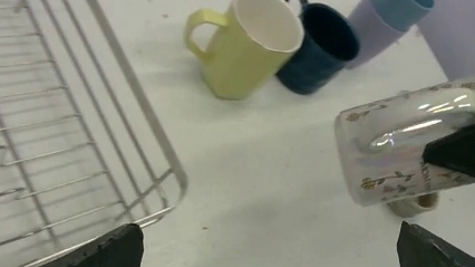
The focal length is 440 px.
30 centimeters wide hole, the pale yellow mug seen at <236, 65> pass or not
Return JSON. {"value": true}
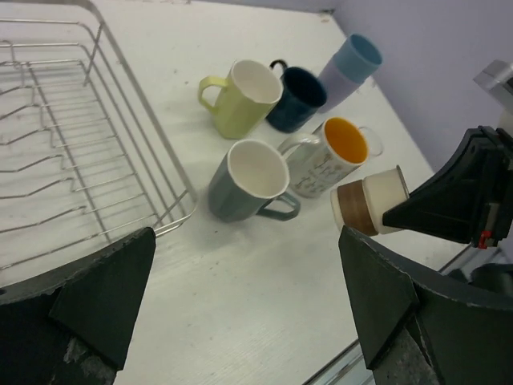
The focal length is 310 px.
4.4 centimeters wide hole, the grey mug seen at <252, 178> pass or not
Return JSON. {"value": false}
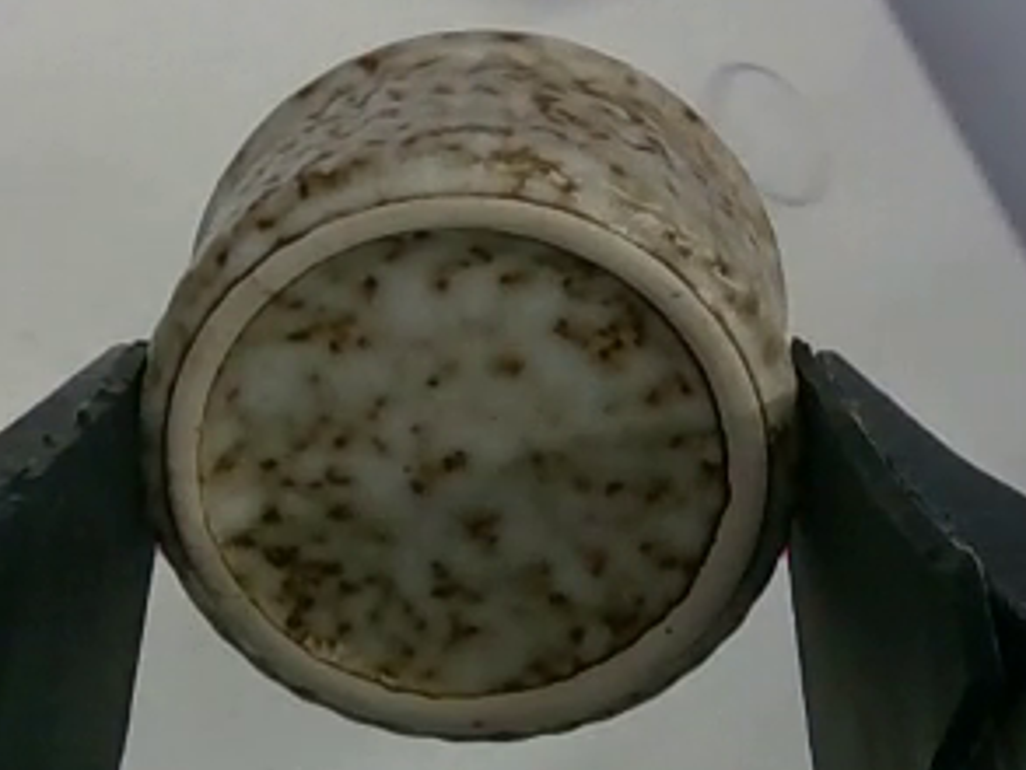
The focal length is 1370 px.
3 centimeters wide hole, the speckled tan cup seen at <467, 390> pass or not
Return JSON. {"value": false}
